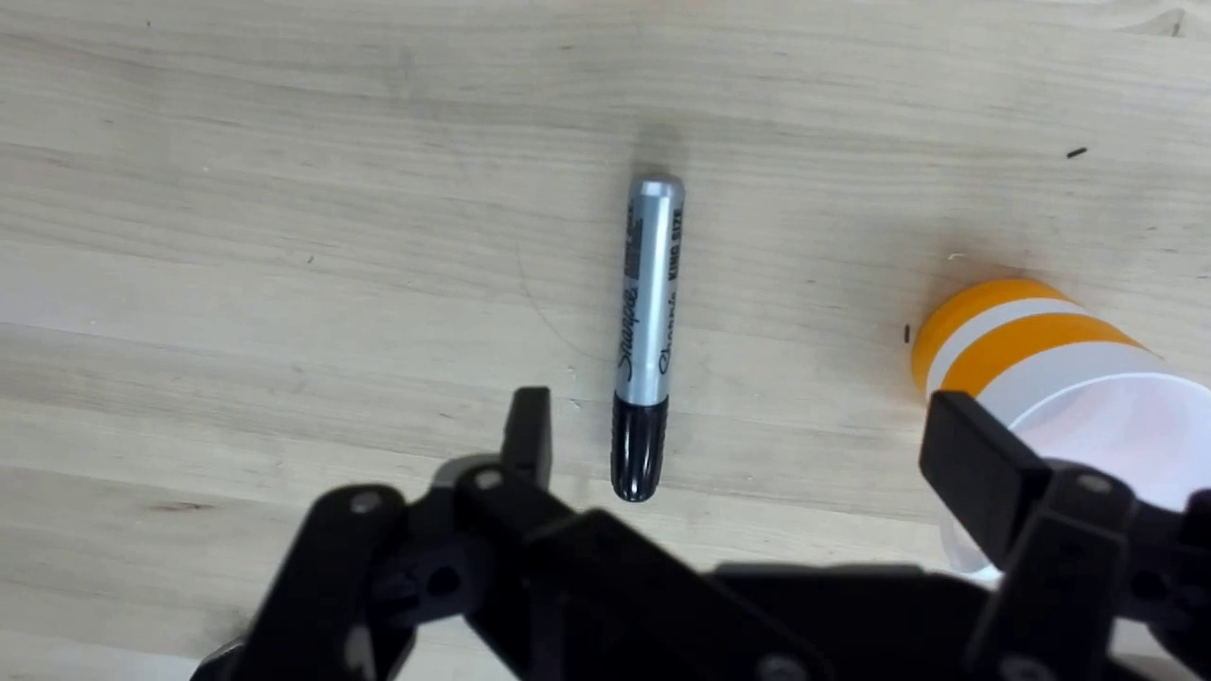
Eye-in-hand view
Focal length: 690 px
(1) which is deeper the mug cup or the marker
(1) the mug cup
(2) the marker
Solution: 2
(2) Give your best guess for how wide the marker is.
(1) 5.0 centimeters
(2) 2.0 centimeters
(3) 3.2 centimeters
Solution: 2
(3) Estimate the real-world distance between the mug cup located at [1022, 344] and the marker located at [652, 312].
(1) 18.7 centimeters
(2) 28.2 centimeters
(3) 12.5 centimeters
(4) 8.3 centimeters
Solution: 3
